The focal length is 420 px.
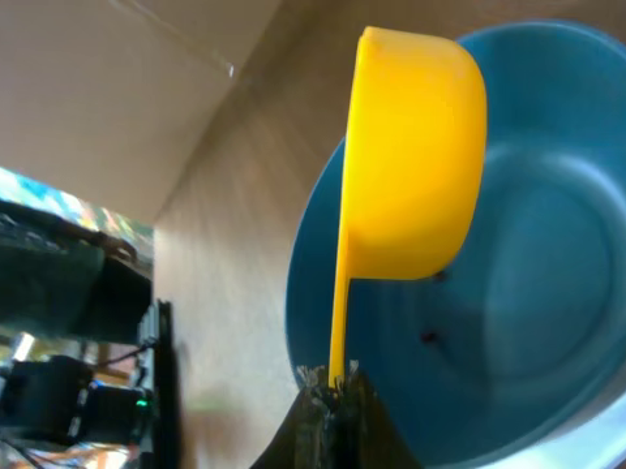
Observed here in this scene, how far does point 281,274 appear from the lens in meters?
0.440

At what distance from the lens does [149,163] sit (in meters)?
0.945

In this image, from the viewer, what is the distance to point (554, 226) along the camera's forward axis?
0.178 meters

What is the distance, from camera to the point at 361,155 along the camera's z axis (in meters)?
0.096

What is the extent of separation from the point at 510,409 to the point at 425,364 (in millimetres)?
49

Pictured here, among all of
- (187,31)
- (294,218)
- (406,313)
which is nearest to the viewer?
(406,313)

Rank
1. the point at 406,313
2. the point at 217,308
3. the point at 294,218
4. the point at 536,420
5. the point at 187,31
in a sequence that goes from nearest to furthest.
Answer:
the point at 536,420 < the point at 406,313 < the point at 294,218 < the point at 217,308 < the point at 187,31

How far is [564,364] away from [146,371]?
0.536 metres

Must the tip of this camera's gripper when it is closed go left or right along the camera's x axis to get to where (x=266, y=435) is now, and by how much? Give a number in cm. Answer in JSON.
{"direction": "left", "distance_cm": 4.6}

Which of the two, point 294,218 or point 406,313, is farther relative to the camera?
point 294,218

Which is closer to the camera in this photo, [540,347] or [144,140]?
[540,347]

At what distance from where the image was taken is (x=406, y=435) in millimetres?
156

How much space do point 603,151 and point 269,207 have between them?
1.325ft

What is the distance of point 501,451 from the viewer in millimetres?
103

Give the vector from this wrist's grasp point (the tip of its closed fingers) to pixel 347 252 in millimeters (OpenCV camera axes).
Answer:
(1, -31, 6)

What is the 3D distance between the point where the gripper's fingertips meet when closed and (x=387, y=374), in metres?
0.117

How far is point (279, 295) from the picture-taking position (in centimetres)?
42.7

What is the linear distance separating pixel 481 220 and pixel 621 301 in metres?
0.078

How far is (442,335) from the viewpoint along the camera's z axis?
205 millimetres

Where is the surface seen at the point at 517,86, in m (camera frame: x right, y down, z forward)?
(0.086, -0.063, 0.172)

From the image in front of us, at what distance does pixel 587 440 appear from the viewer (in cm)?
15.4

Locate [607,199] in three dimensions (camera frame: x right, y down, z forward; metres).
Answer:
(0.117, -0.014, 0.159)

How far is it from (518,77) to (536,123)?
0.025 meters

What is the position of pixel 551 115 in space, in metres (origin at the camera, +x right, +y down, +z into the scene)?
(0.100, -0.050, 0.170)

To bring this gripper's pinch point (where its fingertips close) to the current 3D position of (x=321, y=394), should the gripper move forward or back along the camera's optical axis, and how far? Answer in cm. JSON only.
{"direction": "back", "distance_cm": 1.7}

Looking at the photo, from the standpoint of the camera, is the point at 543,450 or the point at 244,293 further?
the point at 244,293

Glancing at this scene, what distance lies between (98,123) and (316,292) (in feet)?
2.698
